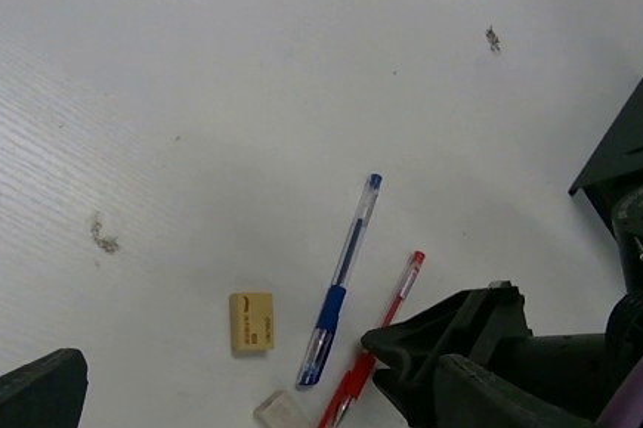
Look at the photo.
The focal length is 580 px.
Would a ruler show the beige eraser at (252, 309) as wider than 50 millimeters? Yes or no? no
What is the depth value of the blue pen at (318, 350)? approx. 342 millimeters
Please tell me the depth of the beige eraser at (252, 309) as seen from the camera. approx. 318 millimeters
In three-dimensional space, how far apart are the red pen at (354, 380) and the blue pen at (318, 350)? approx. 32 millimeters
